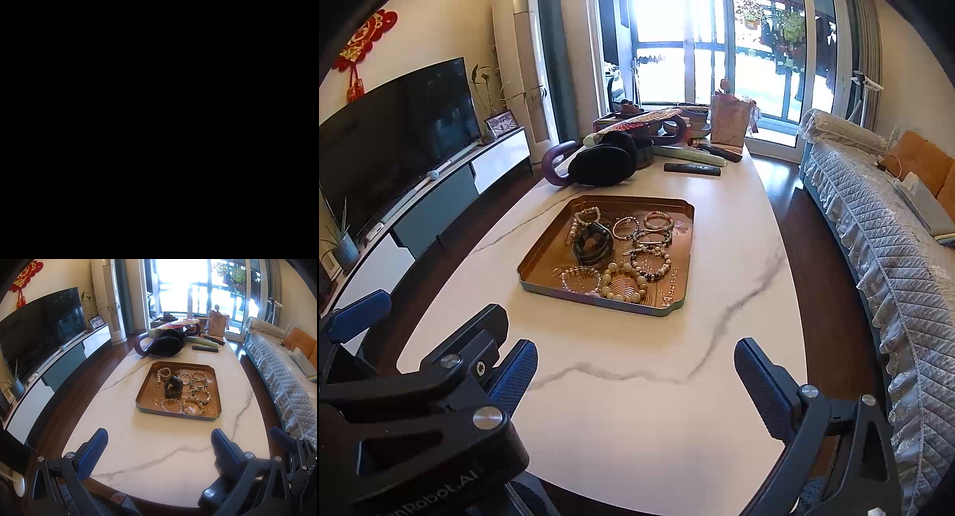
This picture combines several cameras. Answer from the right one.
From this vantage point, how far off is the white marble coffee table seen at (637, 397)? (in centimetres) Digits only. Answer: 23.3
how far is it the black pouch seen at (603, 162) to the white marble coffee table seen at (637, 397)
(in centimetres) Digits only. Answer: 44.5
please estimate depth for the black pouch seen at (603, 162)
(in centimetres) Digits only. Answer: 48.1
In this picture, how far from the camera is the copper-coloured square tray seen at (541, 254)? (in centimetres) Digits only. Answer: 39.8
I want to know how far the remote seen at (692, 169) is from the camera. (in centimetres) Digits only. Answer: 58.5
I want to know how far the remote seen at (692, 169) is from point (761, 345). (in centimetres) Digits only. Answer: 47.9
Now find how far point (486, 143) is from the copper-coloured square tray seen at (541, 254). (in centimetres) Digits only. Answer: 138.6
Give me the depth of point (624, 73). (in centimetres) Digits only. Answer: 230.0
